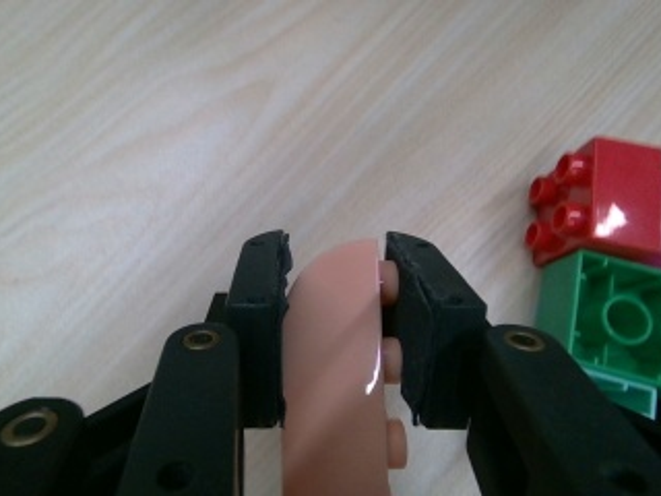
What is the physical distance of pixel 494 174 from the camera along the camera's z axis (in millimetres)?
163

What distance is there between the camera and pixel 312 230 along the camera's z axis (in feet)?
0.50

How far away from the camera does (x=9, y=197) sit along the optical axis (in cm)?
15.0

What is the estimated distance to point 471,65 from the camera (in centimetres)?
17.5

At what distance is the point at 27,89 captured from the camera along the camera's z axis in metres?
0.16

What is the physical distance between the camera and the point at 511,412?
0.06 metres

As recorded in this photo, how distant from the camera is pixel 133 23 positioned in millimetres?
172

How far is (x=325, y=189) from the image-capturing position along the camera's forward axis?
15.8 cm

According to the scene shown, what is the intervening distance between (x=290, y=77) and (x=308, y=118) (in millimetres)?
19

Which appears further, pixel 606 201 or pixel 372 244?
pixel 606 201

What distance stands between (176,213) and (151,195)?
12 mm

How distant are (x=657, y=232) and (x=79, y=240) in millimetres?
175

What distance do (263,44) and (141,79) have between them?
0.160 feet

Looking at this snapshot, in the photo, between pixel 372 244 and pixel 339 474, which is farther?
pixel 372 244

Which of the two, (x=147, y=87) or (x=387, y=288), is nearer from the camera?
(x=387, y=288)

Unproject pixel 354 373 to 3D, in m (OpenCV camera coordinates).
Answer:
(0.004, 0.024, 0.088)

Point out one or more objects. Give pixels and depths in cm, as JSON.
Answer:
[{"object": "red brick", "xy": [606, 195], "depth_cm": 12.8}, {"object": "green brick", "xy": [649, 327], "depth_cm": 12.7}, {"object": "salmon-pink brick", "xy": [335, 350], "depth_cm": 9.1}]

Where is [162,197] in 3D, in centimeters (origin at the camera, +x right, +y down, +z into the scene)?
(-5.9, -1.8, 15.3)
